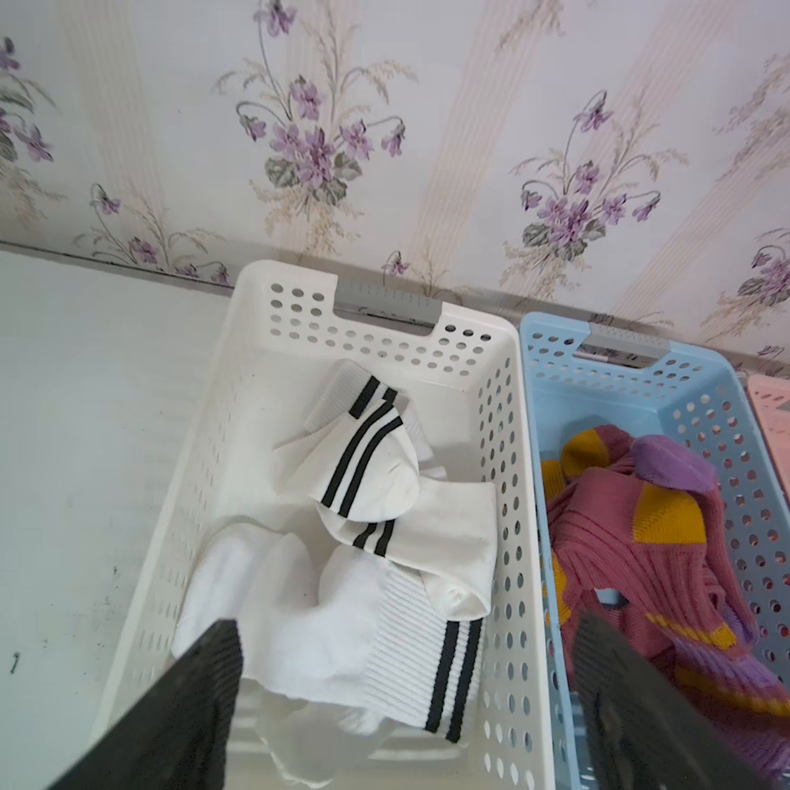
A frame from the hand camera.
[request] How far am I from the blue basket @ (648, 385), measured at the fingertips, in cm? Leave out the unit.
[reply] 40.4
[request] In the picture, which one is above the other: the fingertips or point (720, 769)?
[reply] The fingertips
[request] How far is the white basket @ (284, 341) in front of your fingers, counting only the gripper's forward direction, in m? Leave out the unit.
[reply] 0.280
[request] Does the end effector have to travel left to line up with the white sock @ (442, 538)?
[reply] No
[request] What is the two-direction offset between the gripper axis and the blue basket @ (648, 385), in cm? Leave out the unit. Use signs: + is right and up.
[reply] 22.9, -10.1
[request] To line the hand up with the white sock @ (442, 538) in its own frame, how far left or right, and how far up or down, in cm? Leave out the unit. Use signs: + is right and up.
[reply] 2.1, -12.2
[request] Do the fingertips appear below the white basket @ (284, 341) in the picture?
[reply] Yes
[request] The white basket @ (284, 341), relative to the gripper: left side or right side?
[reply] left
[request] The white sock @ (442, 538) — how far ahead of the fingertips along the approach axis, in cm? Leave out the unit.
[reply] 15.3
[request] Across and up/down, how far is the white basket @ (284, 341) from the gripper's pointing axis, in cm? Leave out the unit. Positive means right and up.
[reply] -10.4, -4.4
